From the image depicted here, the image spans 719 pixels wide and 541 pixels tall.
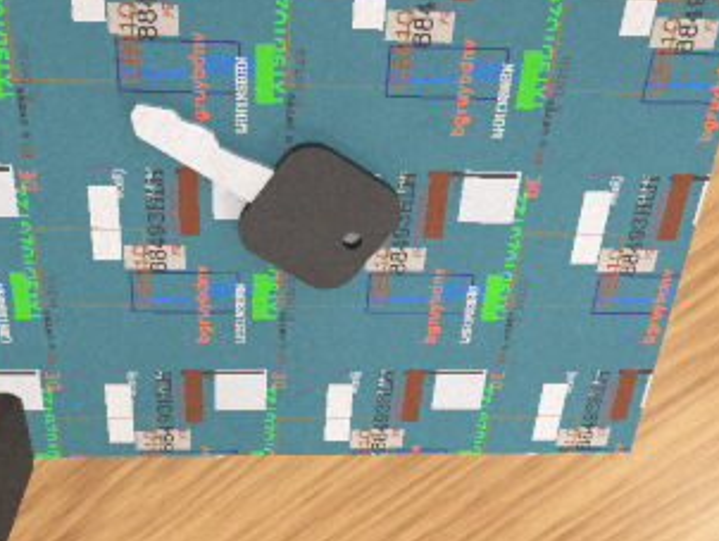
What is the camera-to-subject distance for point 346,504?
26.3 cm

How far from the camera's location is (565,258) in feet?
0.64

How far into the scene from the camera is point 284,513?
0.26 m

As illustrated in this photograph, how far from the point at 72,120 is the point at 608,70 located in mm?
102

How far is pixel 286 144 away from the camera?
173mm

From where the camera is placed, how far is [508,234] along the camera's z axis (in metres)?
0.19

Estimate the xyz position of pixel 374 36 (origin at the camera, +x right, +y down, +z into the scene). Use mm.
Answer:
(3, -43, 163)

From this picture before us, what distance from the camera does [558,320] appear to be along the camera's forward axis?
20.3cm

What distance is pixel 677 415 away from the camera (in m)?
0.26

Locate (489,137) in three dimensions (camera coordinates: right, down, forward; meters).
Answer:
(0.026, -0.026, 0.177)

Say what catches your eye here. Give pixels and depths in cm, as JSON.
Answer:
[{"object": "key", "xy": [286, 199], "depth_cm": 17.7}, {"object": "book", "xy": [248, 1], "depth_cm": 15.7}]

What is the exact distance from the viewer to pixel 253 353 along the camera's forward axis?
200mm
